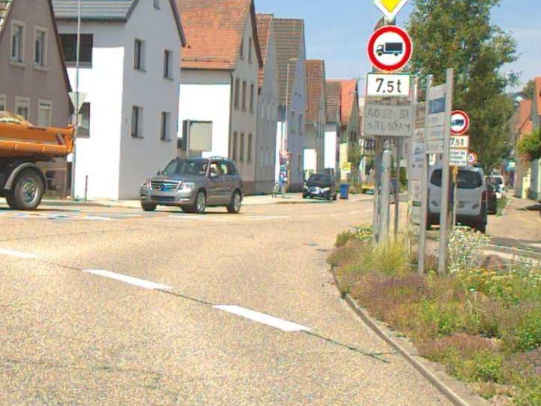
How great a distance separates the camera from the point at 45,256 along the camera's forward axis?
50.4 feet

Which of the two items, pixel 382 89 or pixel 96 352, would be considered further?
pixel 382 89

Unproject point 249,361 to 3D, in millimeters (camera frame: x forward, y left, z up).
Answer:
(8763, 159, -1075)

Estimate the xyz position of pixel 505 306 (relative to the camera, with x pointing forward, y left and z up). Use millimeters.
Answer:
(10125, -1873, -787)

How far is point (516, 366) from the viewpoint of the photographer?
8071 mm

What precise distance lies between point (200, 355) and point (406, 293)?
3629mm

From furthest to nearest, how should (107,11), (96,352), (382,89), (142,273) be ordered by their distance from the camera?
(107,11), (382,89), (142,273), (96,352)

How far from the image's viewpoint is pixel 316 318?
1113 cm

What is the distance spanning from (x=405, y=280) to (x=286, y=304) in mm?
1198

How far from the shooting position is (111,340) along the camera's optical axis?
376 inches

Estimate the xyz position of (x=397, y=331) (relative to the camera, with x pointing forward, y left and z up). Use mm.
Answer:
(10238, -1027, -1006)

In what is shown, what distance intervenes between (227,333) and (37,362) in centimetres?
194

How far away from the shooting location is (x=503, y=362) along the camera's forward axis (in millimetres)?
8233

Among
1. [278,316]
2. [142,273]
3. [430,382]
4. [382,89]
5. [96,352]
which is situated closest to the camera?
[430,382]

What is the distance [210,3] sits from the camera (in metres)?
70.4

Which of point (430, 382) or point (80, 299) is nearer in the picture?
point (430, 382)

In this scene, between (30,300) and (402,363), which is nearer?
(402,363)

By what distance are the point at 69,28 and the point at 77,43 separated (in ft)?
2.29

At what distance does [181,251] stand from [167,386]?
34.3 ft

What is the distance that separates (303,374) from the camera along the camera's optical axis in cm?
842

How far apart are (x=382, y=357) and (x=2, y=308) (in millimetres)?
3672

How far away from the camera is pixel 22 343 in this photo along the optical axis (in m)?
8.96

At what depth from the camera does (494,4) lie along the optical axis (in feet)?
114
